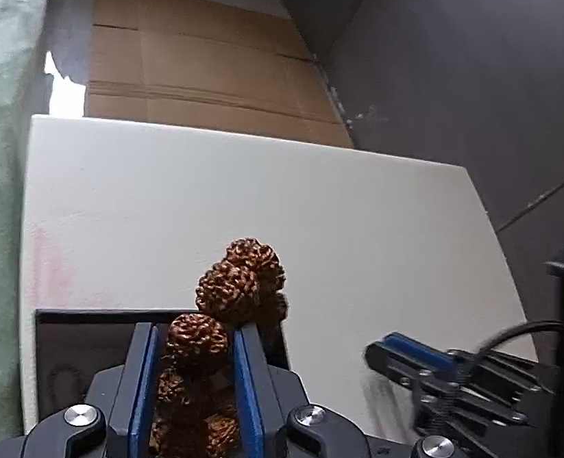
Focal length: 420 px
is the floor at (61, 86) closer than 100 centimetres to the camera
Yes.
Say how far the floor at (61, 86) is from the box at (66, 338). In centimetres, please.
Approx. 84.0 centimetres.
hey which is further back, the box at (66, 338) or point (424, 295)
Point (424, 295).
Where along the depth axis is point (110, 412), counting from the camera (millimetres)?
Approx. 75 millimetres.
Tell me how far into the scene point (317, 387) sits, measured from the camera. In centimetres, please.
Approx. 24.1 centimetres.
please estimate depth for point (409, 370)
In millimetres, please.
Approx. 234 millimetres.
